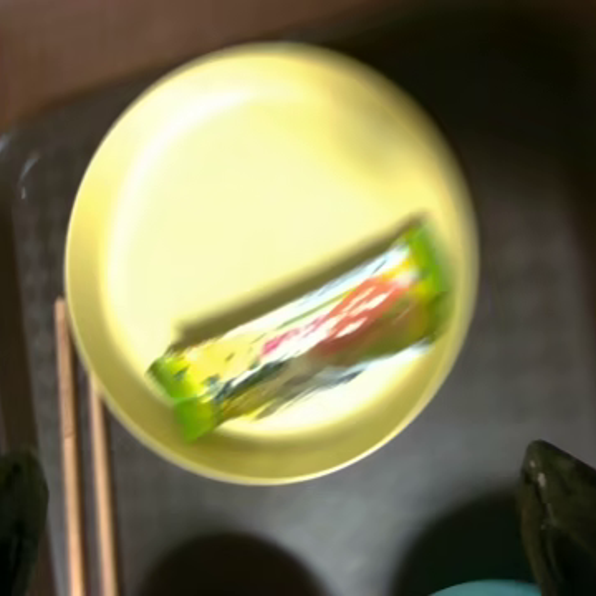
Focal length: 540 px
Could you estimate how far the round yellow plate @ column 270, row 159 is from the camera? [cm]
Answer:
23.8 cm.
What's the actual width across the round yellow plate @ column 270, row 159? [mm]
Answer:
187 mm.
